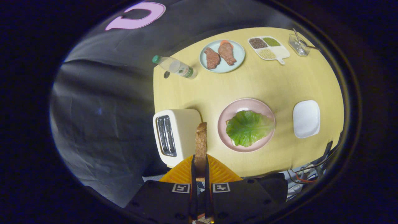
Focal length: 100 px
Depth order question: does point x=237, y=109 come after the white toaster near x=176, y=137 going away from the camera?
yes
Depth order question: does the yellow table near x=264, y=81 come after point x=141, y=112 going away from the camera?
no
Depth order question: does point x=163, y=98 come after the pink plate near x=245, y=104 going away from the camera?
yes
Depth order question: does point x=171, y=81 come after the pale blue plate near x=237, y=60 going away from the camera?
yes
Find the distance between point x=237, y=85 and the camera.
36.9 cm
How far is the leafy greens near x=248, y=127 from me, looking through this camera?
32.2 cm
